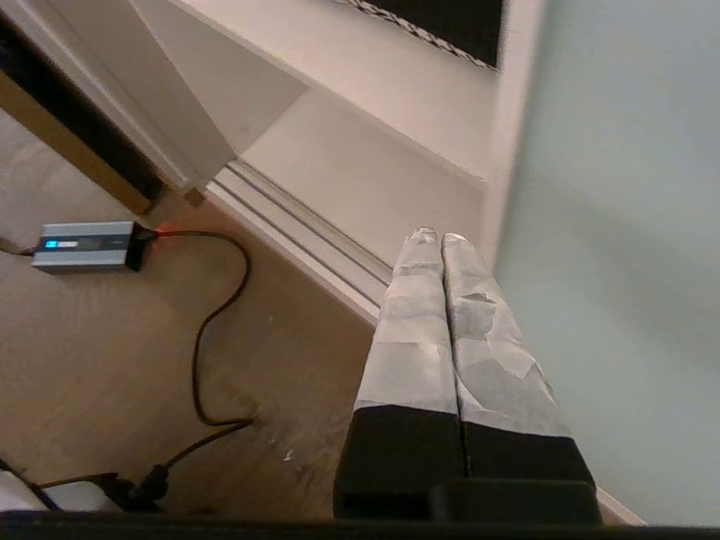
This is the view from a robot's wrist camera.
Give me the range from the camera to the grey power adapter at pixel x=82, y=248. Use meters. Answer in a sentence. Relative to the camera, the grey power adapter at pixel x=82, y=248 sits at a depth of 1.024m.
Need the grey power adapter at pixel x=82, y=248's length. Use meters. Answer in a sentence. The estimate for the length of the grey power adapter at pixel x=82, y=248 is 0.232m.
